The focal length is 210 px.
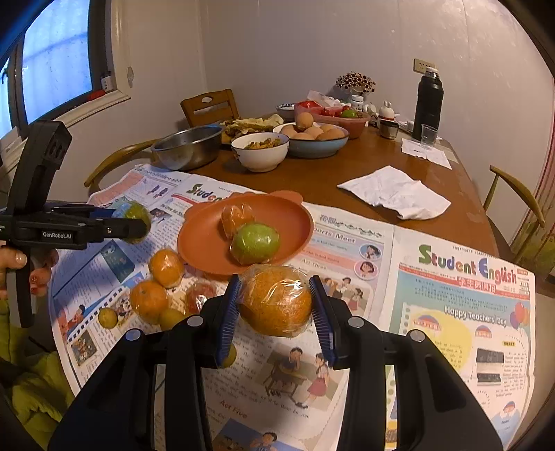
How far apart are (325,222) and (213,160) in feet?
1.085

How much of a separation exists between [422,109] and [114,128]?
1.398m

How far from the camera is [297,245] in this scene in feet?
0.765

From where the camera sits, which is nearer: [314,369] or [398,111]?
[314,369]

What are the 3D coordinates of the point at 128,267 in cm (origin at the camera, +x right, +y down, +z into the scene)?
(-19.5, 5.2, 23.1)

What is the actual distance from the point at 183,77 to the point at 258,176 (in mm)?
1209

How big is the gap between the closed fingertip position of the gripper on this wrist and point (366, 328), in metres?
0.067

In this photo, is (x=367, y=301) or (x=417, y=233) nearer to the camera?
(x=367, y=301)

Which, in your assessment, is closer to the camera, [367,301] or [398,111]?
[367,301]

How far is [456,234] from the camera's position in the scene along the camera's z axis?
24.3 centimetres

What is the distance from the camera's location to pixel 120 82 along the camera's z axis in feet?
2.227

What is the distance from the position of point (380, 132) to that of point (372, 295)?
627 mm

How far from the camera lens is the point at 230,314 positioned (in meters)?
0.091

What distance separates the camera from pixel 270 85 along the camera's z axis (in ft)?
3.522

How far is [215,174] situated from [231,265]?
25.9 centimetres

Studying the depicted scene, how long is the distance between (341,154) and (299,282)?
44.9 cm

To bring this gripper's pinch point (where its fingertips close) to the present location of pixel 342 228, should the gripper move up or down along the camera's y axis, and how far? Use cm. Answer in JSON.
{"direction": "up", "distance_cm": 3.7}

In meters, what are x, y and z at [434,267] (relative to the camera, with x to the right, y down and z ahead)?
(0.191, 0.047, 0.201)

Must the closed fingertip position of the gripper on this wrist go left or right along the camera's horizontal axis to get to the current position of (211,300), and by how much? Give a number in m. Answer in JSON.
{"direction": "left", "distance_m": 0.032}

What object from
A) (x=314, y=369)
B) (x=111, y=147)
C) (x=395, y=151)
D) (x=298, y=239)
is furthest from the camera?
(x=111, y=147)

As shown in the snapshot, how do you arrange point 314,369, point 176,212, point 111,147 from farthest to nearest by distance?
point 111,147, point 176,212, point 314,369

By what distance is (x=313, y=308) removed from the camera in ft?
0.339

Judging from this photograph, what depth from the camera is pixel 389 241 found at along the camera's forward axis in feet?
0.800

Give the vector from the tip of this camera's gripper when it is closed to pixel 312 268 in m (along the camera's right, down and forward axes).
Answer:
(0.039, 0.006, 0.094)

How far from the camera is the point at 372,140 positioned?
565 mm

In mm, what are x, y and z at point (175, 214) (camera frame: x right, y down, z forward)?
(-158, -23, 313)

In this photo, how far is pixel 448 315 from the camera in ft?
0.503
